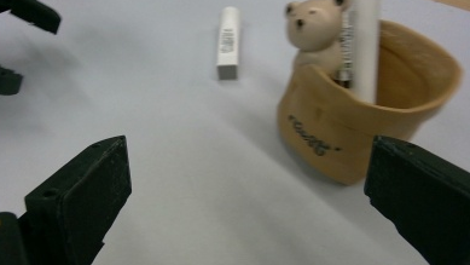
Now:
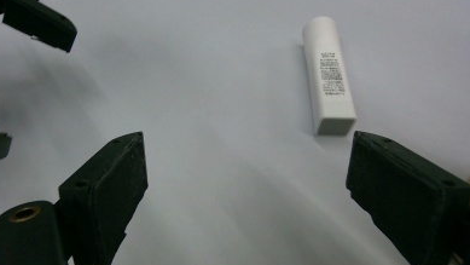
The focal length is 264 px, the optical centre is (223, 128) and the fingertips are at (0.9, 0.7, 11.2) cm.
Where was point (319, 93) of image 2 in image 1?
[218, 52]
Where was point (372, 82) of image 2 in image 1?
[263, 49]
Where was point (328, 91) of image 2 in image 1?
[223, 50]
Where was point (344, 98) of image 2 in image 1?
[232, 54]
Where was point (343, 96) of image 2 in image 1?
[232, 53]
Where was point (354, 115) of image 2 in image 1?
[236, 63]
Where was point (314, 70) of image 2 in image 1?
[218, 40]
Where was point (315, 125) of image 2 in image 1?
[216, 72]
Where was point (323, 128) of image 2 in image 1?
[220, 74]
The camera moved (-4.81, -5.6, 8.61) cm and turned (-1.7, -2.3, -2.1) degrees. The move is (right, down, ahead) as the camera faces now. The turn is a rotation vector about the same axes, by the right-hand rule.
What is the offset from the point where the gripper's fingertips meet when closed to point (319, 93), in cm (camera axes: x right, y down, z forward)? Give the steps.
Match in image 1: (218, 52)
Lens distortion: small
Corrected for the turn = (218, 52) rotated by (1.7, 2.3, 2.1) degrees = (232, 43)
Disparity in x = 232 - 319 = -87 px
Pixels from centre = 232 - 223 = 9 px
Depth = (focal length · move right - pixels from centre · move ahead) / disparity = (264 · (-4.81) - 9 · 8.61) / (-87) = (-1269.84 - 77.49) / (-87) = -1347.33 / (-87) = 15.5 cm
Right of the camera = (x - centre x) · depth / focal length = (319 - 223) · 15.5 / 264 = 5.6 cm
Down from the camera = (y - centre y) · depth / focal length = (93 - 128) · 15.5 / 264 = -2.1 cm
Offset = (right, down, depth) - fingertips = (5.6, -2.1, 15.5) - (0.9, 0.7, 11.2) = (4.7, -2.8, 4.3) cm
Between the fingers? no
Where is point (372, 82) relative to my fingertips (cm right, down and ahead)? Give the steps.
Match in image 1: (263, 49)
Lens distortion: small
Corrected for the turn = (263, 49) rotated by (1.7, 2.3, 2.1) degrees = (277, 42)
Disparity in x = 277 - 372 = -95 px
Pixels from centre = 277 - 223 = 54 px
Depth = (focal length · move right - pixels from centre · move ahead) / disparity = (264 · (-4.81) - 54 · 8.61) / (-95) = (-1269.84 - 464.94) / (-95) = -1734.78 / (-95) = 18.3 cm
Right of the camera ≈ 10.5 cm
Down from the camera ≈ -3.2 cm
Offset = (right, down, depth) - fingertips = (10.5, -3.2, 18.3) - (0.9, 0.7, 11.2) = (9.6, -3.9, 7.1) cm
Between the fingers? no
